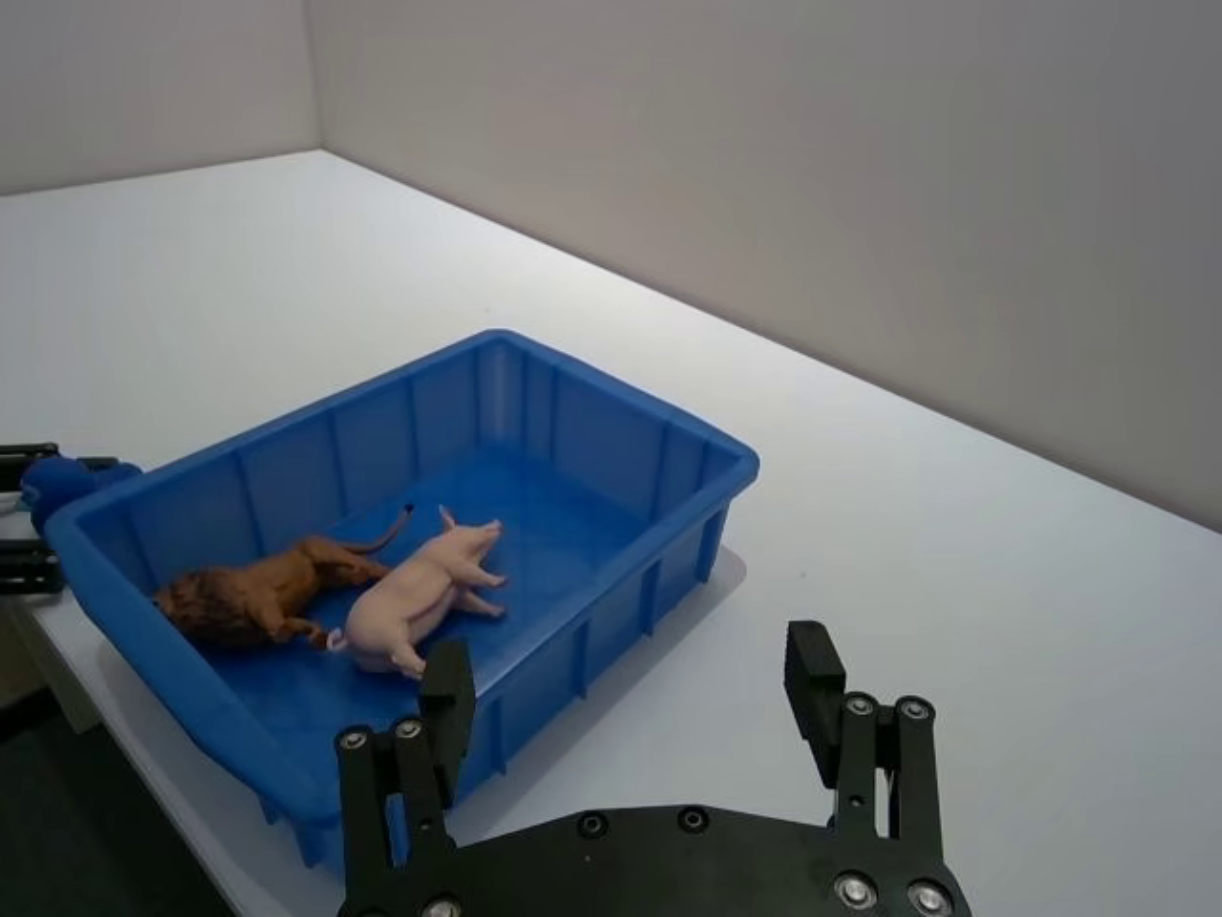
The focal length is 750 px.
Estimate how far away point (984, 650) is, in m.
0.363
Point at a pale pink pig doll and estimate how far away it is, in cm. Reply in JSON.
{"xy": [392, 616], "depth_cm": 31.3}
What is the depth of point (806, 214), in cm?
55.8
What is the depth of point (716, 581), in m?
0.387
